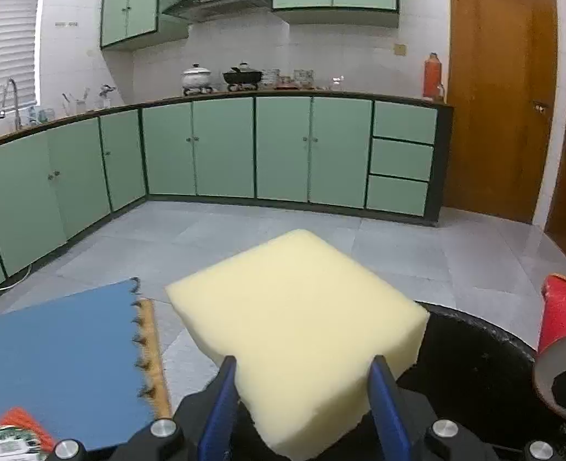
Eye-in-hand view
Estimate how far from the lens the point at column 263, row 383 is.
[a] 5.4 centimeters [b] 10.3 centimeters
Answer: b
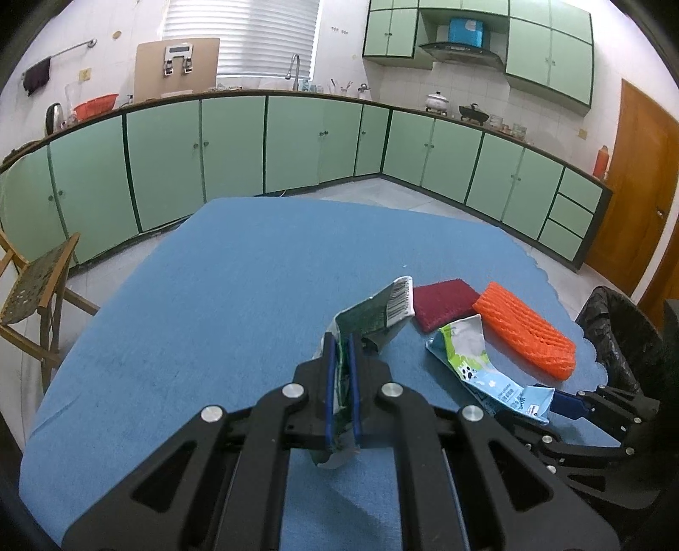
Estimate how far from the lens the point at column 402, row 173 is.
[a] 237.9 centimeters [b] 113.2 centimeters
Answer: a
